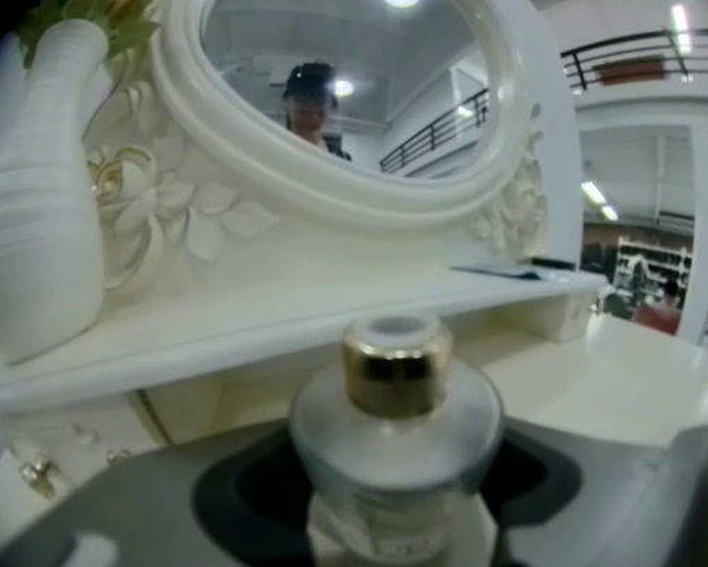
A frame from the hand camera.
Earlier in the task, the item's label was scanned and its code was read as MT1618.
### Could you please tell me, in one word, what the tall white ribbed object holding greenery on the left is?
Vase

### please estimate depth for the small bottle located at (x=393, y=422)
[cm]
6.9

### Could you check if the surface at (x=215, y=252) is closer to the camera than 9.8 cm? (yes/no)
No

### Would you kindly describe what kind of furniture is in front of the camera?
It is a white dressing table with carved floral decoration and a mirror.

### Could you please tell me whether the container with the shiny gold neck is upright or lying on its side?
It is standing upright.

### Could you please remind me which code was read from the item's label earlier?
It was MT1618.

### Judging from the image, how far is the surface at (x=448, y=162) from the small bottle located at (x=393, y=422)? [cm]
378.0

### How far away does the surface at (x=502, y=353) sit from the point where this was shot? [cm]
19.4

